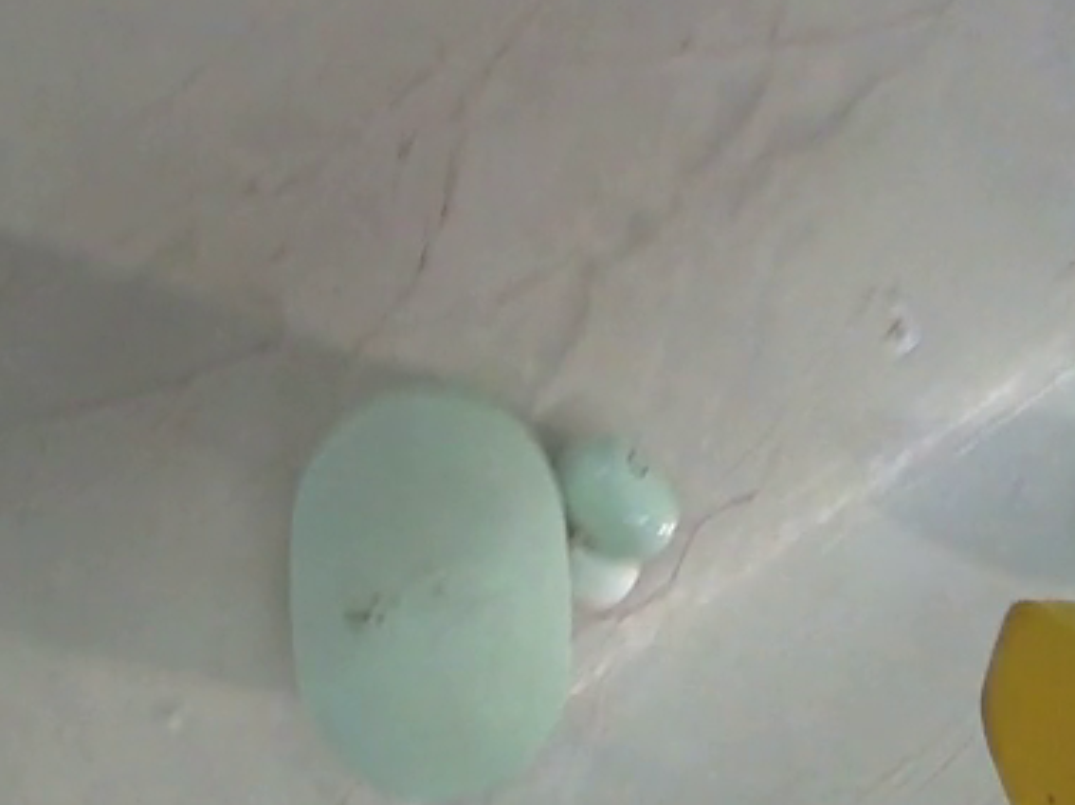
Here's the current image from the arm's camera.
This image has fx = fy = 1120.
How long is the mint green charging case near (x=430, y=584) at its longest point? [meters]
0.060
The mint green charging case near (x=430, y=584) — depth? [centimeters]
15.7
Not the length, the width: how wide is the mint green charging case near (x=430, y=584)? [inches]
1.6
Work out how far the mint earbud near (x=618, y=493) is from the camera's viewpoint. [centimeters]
17.6
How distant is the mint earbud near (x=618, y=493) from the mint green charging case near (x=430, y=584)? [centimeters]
3.6
